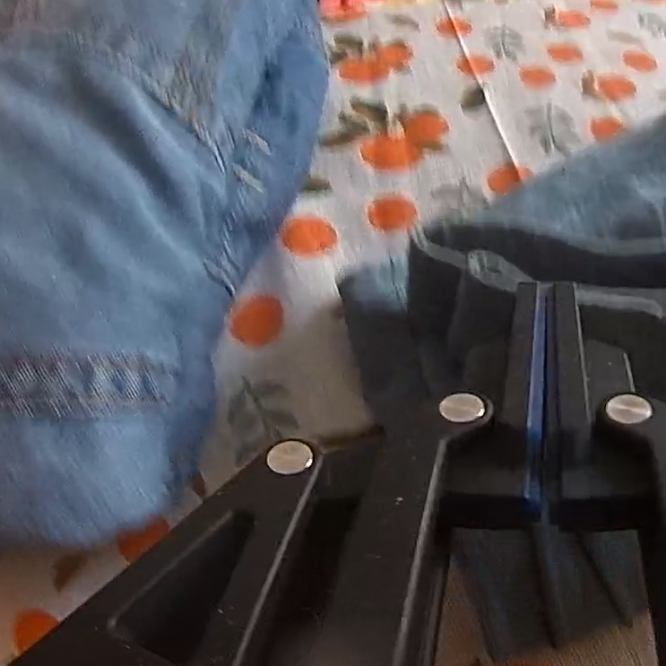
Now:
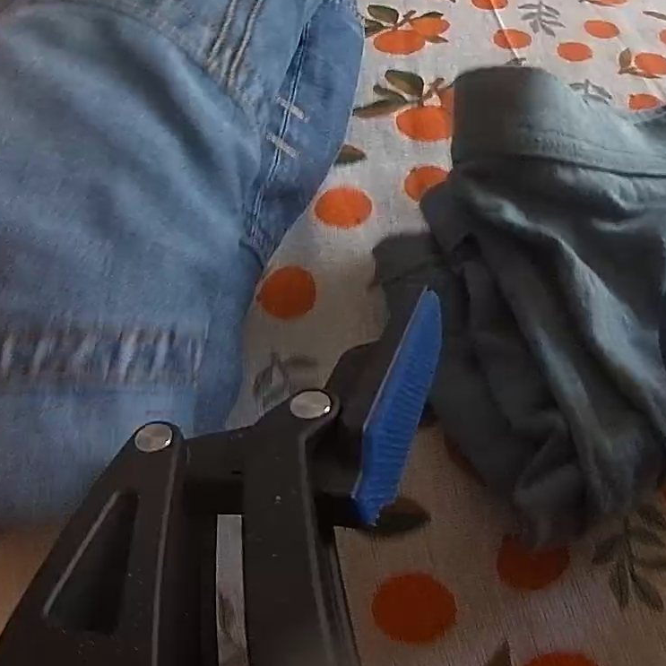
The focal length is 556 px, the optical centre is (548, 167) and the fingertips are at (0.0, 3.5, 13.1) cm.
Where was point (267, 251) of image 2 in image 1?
[235, 281]
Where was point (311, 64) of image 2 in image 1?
[277, 95]
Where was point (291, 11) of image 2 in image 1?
[252, 46]
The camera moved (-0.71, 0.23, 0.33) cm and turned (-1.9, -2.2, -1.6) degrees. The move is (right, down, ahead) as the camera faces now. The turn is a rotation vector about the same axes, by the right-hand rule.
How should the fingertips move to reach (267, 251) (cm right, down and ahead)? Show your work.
Match in image 1: (235, 281)
Lens distortion: too large to triangulate
Depth ≈ 16.3 cm
Right of the camera ≈ -9.1 cm
Down from the camera ≈ 2.7 cm
Offset = (right, down, depth) − fingertips = (-9.1, 2.7, 16.3) − (0.0, 3.5, 13.1) = (-9.1, -0.8, 3.2) cm
Would the fingertips close on that exact spot? no
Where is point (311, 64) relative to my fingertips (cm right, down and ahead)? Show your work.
Match in image 1: (277, 95)
Lens distortion: too large to triangulate
Depth ≈ 20.6 cm
Right of the camera ≈ -9.5 cm
Down from the camera ≈ -4.1 cm
Offset = (right, down, depth) − fingertips = (-9.5, -4.1, 20.6) − (0.0, 3.5, 13.1) = (-9.5, -7.6, 7.5) cm
Would the fingertips close on that exact spot? no
